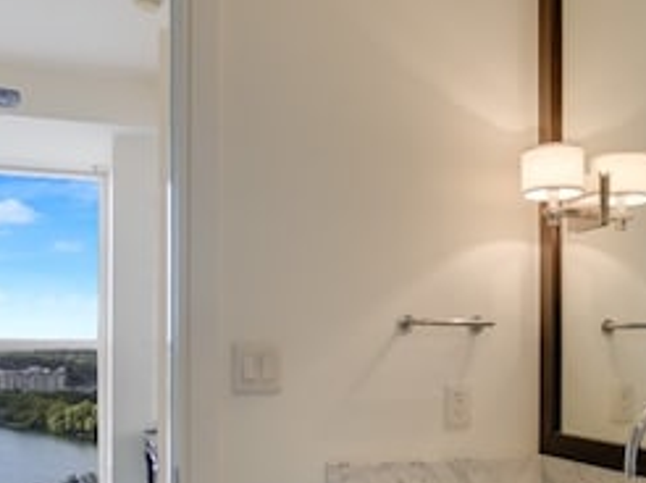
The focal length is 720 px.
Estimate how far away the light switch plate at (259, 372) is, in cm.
173.3
